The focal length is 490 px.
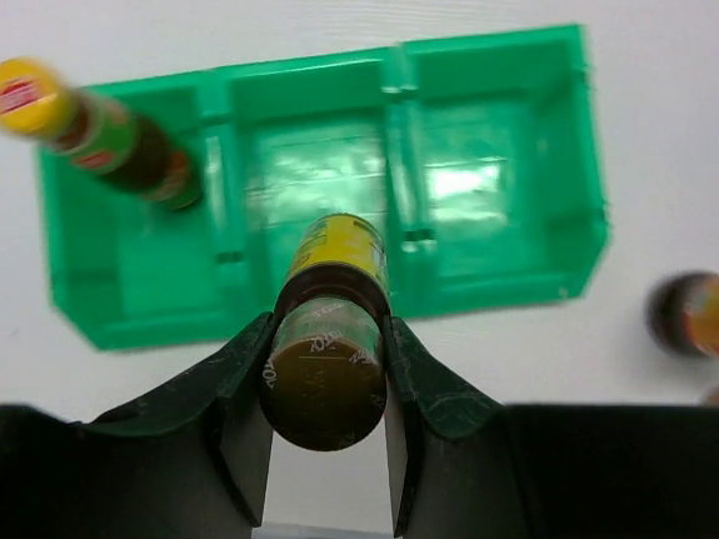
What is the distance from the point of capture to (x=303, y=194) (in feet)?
1.28

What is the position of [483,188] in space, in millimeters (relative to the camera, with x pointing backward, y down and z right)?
(-388, -64, 97)

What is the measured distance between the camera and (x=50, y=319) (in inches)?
15.40

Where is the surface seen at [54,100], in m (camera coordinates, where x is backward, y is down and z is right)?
(-0.202, -0.071, -0.128)

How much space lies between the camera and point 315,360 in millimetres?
104

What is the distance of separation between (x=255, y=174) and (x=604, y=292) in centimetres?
29.1

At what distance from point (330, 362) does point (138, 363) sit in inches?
13.33

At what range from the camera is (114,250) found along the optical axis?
383 millimetres

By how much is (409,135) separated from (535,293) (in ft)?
0.47

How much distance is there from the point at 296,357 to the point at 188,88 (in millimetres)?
269

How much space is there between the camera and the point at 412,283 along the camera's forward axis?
33.0 cm

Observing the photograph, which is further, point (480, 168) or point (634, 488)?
point (480, 168)

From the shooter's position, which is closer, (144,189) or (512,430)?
(512,430)

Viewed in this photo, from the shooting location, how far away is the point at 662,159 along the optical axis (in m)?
0.39

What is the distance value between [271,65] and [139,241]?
18.0 cm

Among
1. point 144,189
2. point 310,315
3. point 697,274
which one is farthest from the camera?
point 697,274

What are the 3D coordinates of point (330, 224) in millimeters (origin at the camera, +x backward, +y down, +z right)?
(-177, -16, -10)

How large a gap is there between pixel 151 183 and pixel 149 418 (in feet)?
0.85

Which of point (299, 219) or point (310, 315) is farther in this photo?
point (299, 219)

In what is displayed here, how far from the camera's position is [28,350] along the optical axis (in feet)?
1.28

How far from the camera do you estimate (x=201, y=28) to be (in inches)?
15.47

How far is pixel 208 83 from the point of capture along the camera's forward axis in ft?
1.03

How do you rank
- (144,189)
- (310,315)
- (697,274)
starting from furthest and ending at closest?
(697,274) > (144,189) > (310,315)
